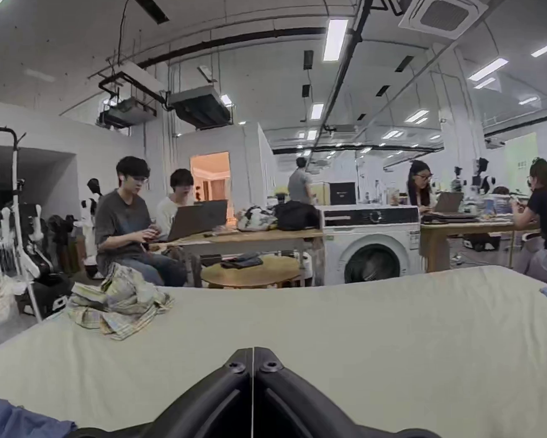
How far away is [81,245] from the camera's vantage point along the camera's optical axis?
3.370 m

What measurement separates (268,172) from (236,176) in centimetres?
119.9

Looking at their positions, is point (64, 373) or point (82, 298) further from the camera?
point (82, 298)

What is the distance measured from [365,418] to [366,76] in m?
8.714

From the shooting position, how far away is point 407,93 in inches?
250.48

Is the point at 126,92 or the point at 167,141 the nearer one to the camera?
the point at 126,92

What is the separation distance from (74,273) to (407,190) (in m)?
5.002

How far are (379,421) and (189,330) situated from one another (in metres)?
0.509

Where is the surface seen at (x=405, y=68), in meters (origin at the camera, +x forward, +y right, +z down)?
(6.138, 4.359, -4.943)

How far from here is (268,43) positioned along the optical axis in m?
5.121

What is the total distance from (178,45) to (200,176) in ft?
11.733

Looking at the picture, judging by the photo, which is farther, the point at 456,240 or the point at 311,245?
the point at 456,240

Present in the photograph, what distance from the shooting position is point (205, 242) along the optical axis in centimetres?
122.3

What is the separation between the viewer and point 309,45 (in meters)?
5.322

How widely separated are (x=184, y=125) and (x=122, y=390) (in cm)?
698.6

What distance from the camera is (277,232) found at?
133.4 cm

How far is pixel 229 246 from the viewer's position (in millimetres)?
1405

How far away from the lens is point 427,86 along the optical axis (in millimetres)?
5419

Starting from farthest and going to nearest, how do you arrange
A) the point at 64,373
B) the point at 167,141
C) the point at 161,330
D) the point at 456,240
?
1. the point at 167,141
2. the point at 456,240
3. the point at 161,330
4. the point at 64,373

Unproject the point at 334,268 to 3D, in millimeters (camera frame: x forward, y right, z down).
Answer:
(1268, 336, 263)

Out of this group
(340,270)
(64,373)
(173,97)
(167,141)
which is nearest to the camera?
(64,373)

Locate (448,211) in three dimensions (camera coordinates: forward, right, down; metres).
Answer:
(1.540, 1.349, -0.092)

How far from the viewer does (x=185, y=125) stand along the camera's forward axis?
6215 mm
